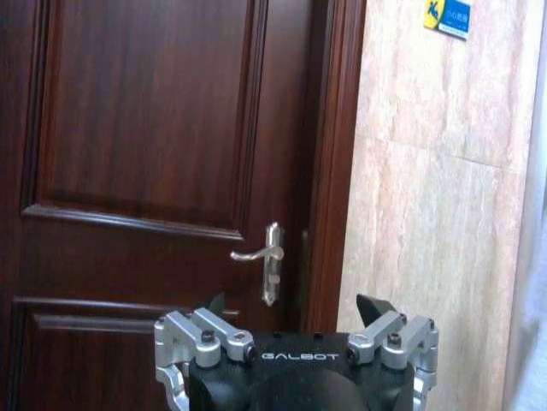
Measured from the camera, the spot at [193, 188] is 604 mm away.
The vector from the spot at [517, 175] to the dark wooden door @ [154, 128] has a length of 870 mm.
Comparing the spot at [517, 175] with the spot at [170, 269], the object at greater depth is the spot at [517, 175].
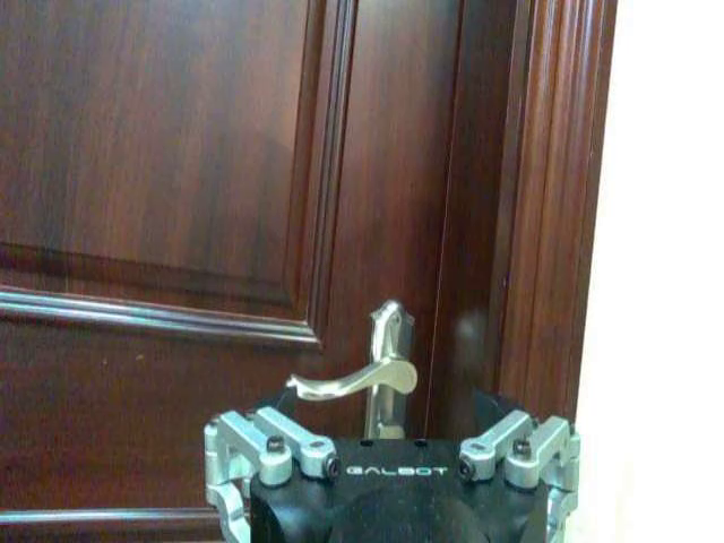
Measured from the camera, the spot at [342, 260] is 361 mm away.
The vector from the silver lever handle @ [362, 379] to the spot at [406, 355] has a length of 62 mm.
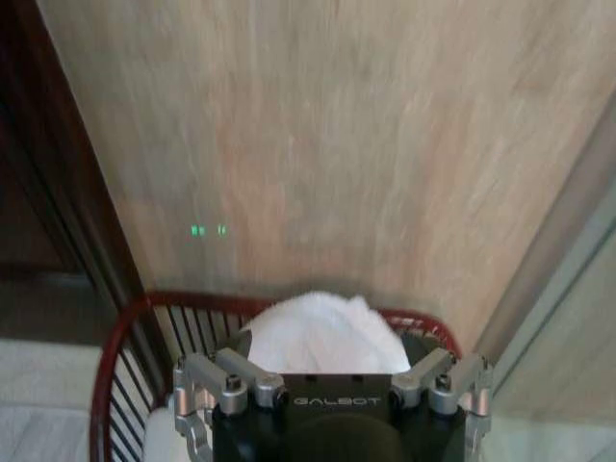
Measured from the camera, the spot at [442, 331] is 427 mm away.
